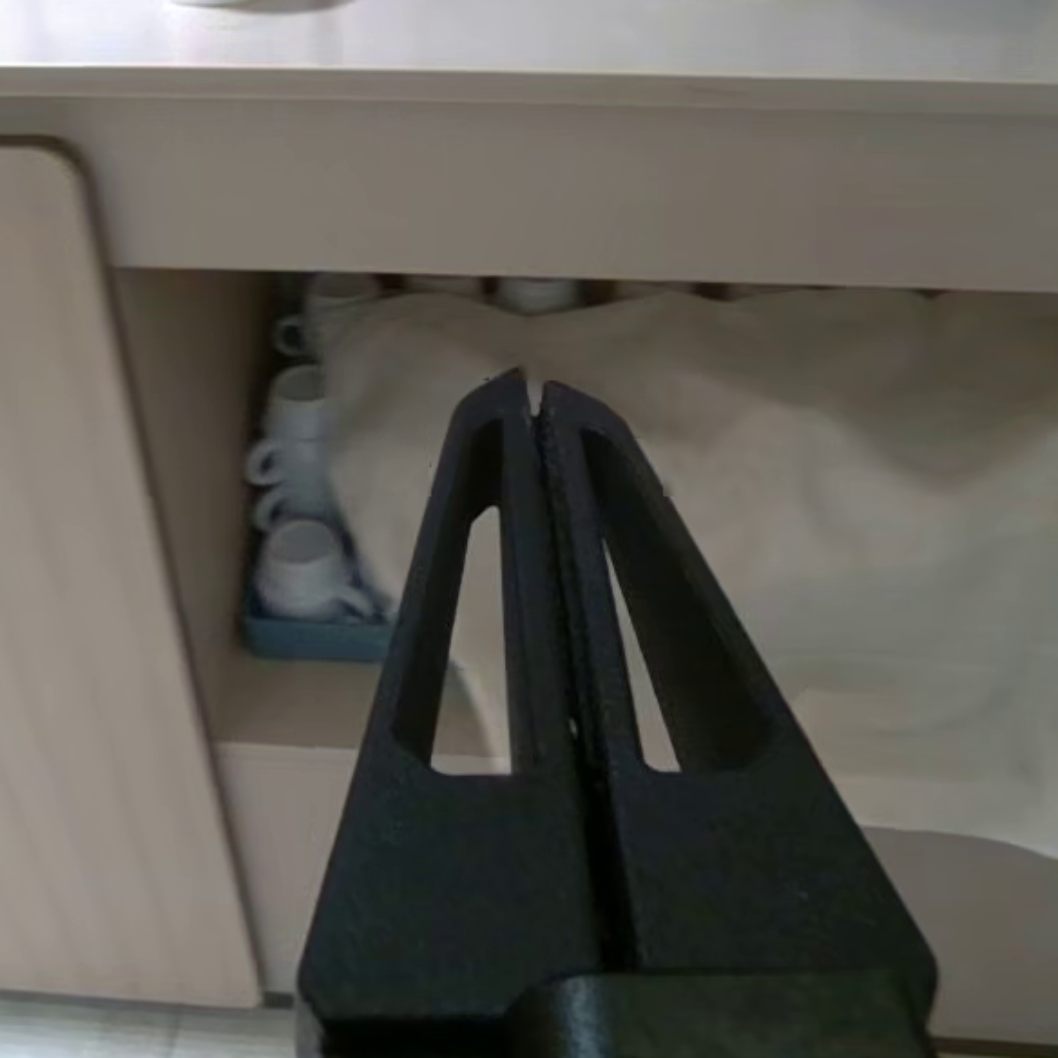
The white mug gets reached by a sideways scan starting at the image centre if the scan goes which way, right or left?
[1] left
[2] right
[1]
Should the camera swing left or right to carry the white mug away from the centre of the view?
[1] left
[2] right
[2]
